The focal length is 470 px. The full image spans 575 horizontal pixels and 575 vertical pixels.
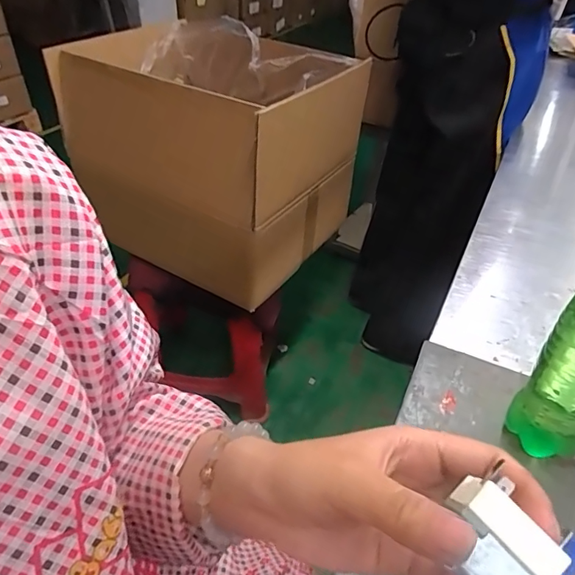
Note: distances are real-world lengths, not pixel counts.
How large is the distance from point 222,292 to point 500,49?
71.3 centimetres

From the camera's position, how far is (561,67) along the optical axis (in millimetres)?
1431

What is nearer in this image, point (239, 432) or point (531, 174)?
point (239, 432)

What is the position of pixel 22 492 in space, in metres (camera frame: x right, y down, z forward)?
(-0.122, 0.095, 0.219)

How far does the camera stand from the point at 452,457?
211 millimetres

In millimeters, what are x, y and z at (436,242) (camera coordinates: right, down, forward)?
(411, -123, 1304)

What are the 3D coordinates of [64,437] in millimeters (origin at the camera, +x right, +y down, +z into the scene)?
(-107, 72, 227)

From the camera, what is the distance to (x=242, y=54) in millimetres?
1033

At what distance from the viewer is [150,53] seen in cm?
103.6

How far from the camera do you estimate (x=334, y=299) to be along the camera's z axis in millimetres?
1582

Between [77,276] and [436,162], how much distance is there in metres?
1.087

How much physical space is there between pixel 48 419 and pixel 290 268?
0.740 meters

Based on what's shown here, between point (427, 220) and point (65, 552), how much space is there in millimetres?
1202

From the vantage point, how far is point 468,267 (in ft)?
2.114

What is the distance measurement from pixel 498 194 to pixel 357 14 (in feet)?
2.431

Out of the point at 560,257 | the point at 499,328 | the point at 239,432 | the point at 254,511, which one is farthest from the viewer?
the point at 560,257

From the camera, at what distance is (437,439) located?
0.219 metres

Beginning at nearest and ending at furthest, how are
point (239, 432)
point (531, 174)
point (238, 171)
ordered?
point (239, 432) → point (238, 171) → point (531, 174)

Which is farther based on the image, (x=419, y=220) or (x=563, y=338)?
(x=419, y=220)

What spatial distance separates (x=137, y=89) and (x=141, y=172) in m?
0.136

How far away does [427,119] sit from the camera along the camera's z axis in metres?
1.145

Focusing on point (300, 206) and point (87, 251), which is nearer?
point (87, 251)

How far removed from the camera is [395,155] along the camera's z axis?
1.269 metres
